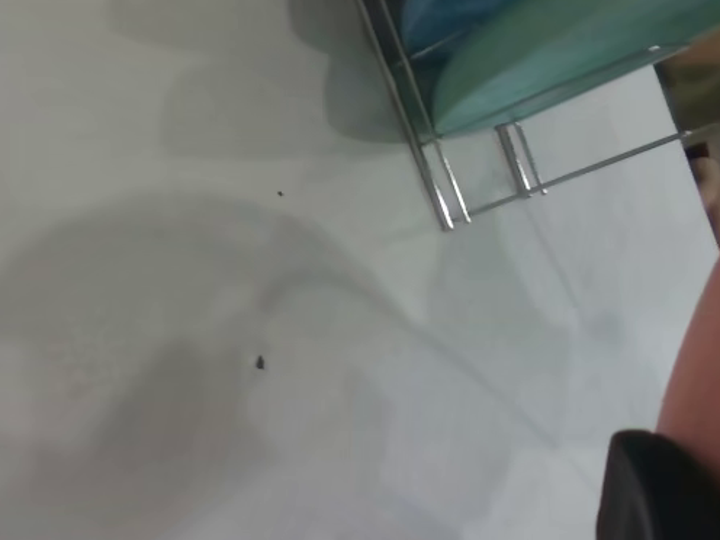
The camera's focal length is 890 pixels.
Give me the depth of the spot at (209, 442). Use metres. I'd say 0.259 metres.
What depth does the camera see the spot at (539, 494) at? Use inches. The depth is 16.0 inches.
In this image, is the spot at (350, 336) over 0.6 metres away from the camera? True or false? False.
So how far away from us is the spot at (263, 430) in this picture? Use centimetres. About 27.7 centimetres.
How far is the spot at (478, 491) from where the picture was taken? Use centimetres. Roughly 36.8 centimetres from the viewpoint.
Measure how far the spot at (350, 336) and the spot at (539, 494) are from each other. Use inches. roughly 5.6 inches
